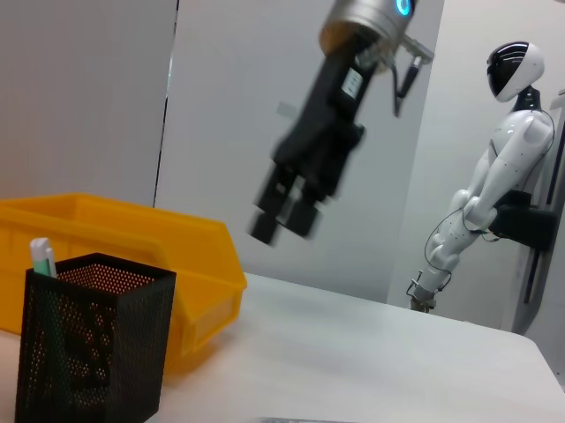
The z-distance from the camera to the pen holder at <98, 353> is 341 mm.
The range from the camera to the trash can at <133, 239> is 441 mm.
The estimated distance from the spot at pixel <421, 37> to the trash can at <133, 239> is 544 mm.
